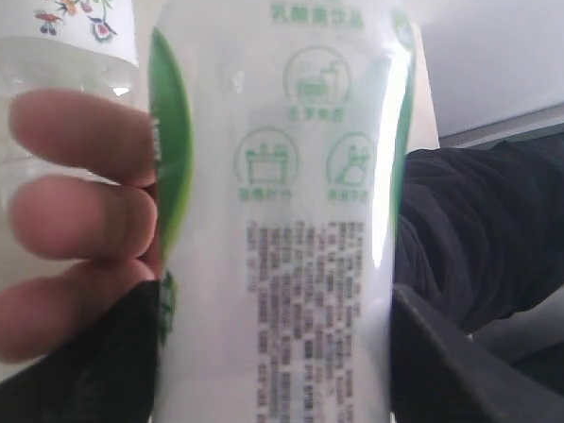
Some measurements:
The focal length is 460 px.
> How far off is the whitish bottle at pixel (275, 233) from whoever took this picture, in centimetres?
8.6 centimeters
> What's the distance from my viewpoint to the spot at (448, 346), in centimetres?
8.8 centimeters
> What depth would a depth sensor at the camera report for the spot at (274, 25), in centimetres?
8.3 centimeters
